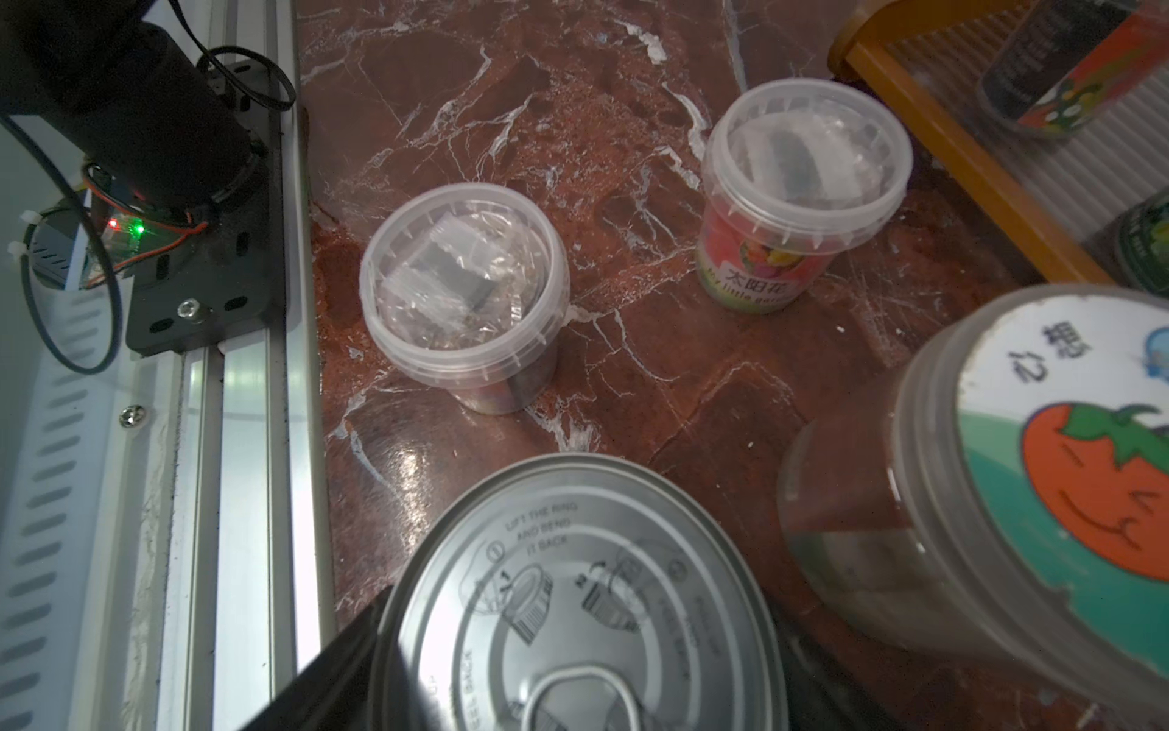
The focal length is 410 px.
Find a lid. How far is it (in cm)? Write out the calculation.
Position in the image: (578, 610)
Edge pixels: (394, 592), (759, 592)
Size in pixels = 759 - 394 = 365 px
Real size ≈ 7.1 cm
Depth = focal length * real size / size in pixels = 410 * 7.1 / 365 = 8.0 cm
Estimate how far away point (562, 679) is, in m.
0.074
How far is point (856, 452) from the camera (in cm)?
11.3
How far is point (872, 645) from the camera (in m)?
0.145
